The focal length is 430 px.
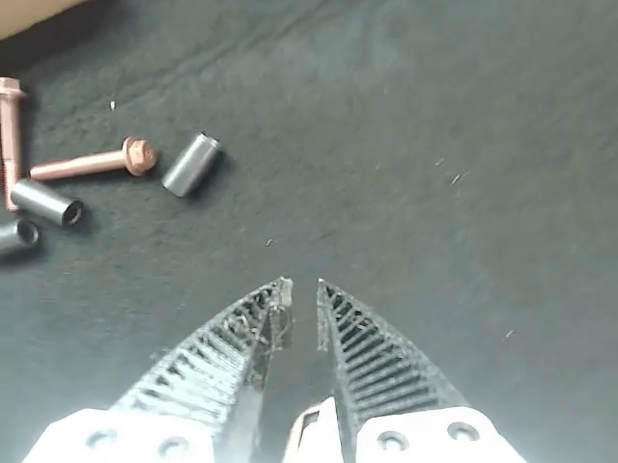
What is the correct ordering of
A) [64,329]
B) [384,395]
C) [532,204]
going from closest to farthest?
[384,395]
[532,204]
[64,329]

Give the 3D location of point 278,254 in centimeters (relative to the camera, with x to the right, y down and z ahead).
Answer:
(-2.4, 1.3, 25.0)

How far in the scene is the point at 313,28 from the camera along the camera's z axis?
24.2 centimetres

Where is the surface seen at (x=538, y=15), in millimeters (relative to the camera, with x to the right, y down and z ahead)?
(114, -114, 230)

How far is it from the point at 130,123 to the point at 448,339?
22.0 cm

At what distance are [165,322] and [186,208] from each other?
0.069 m

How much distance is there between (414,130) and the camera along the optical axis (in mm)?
238

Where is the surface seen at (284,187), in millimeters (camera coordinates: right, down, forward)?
(-21, -25, 248)

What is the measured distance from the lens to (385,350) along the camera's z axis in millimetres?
101

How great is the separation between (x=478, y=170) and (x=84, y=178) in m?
0.227

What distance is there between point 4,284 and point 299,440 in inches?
8.03

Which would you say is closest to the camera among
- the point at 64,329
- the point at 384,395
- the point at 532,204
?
the point at 384,395

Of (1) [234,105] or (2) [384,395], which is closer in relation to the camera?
(2) [384,395]

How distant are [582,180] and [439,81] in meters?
0.092

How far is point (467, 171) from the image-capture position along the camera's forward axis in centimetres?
23.7

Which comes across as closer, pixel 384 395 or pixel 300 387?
pixel 384 395

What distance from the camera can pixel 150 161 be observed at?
0.817 feet

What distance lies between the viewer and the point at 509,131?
0.766ft

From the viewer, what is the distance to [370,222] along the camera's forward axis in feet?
0.799

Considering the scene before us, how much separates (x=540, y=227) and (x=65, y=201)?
26.5cm

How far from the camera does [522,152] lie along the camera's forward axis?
0.233 meters

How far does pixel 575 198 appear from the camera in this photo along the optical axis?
0.232 meters
